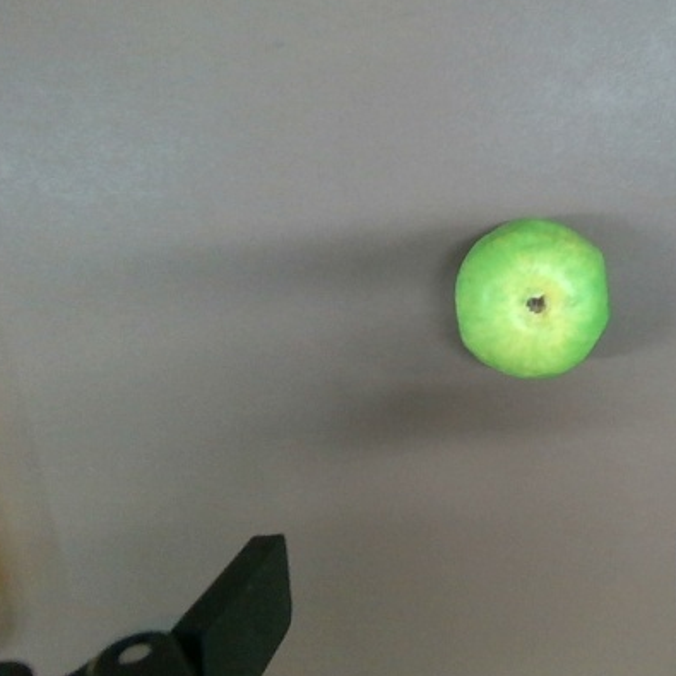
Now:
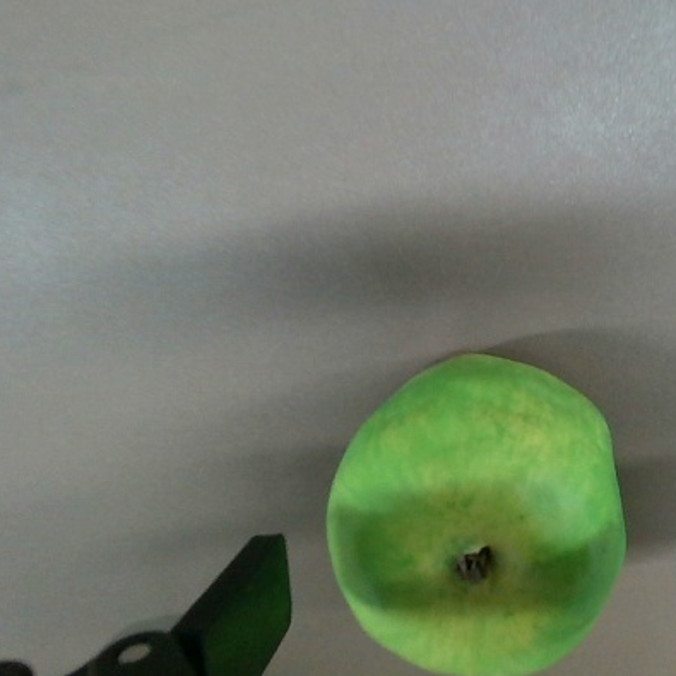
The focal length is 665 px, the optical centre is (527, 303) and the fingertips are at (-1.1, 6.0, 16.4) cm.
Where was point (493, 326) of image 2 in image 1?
[542, 204]
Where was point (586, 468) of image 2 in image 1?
[593, 265]
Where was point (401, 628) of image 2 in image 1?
[496, 333]
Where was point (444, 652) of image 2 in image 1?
[517, 347]
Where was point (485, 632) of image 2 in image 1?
[538, 337]
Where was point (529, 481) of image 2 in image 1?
[567, 265]
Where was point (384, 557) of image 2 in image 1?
[492, 295]
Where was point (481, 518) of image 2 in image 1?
[542, 279]
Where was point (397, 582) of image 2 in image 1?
[497, 308]
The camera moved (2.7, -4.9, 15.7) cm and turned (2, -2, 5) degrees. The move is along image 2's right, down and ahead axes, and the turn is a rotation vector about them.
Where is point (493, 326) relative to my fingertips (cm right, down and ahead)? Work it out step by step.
In image 1: (542, 204)
Lens distortion: small
Without the rotation = (542, 204) rotated by (-2, 2, -5) degrees = (557, 226)
Disparity in y = 226 - 326 = -100 px
Pixels from centre = 226 - 303 = -77 px
Depth = (focal length * move down - pixels from centre * move ahead) / disparity = (665 * (-4.9) - (-77) * 15.7) / (-100) = (-3258.5 - (-1208.9)) / (-100) = -2049.6 / (-100) = 20.5 cm
Right of the camera = (x - centre x) * depth / focal length = (493 - 527) * 20.5 / 665 = -1.0 cm
Down from the camera = (y - centre y) * depth / focal length = (326 - 303) * 20.5 / 665 = 0.7 cm
From the fingertips = (right, down, depth) - fingertips = (-1.0, 0.7, 20.5) - (-1.1, 6.0, 16.4) = (0.1, -5.3, 4.1) cm
Would closing now pinch that exact spot? no
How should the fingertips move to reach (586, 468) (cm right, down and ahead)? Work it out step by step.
In image 1: (593, 265)
Lens distortion: small
Without the rotation = (593, 265) rotated by (-2, 2, -5) degrees = (614, 281)
Disparity in y = 281 - 468 = -187 px
Pixels from centre = 281 - 303 = -22 px
Depth = (focal length * move down - pixels from centre * move ahead) / disparity = (665 * (-4.9) - (-22) * 15.7) / (-187) = (-3258.5 - (-345.4)) / (-187) = -2913.1 / (-187) = 15.6 cm
Right of the camera = (x - centre x) * depth / focal length = (586 - 527) * 15.6 / 665 = 1.4 cm
Down from the camera = (y - centre y) * depth / focal length = (468 - 303) * 15.6 / 665 = 3.9 cm
From the fingertips = (right, down, depth) - fingertips = (1.4, 3.9, 15.6) - (-1.1, 6.0, 16.4) = (2.5, -2.1, -0.8) cm
Would closing now pinch that exact spot? no
